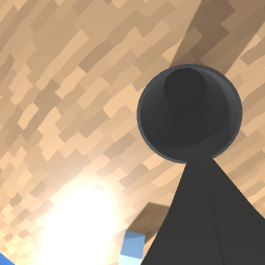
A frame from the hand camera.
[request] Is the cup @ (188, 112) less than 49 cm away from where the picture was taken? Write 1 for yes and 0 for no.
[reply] 1
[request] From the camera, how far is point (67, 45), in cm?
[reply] 28.9 cm
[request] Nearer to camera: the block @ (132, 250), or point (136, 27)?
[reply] Point (136, 27)
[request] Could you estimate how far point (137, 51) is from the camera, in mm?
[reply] 275 mm
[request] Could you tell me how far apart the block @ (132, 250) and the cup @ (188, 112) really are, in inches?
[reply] 9.8 in
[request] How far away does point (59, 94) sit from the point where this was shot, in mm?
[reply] 319 mm
